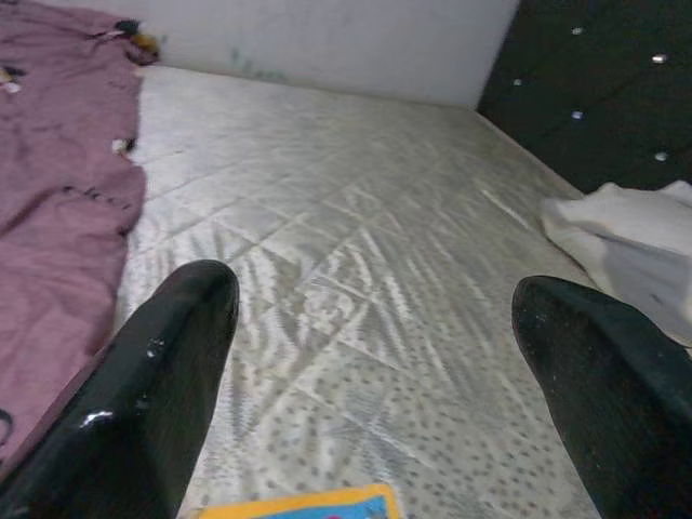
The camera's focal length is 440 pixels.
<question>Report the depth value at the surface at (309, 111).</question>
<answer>117.5 cm or so.</answer>
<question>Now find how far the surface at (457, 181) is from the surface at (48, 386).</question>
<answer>My estimate is 90.6 cm.</answer>
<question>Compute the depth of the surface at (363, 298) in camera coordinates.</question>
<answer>63.4 cm.</answer>
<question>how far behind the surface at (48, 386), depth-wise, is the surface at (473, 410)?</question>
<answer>13.5 cm farther.</answer>
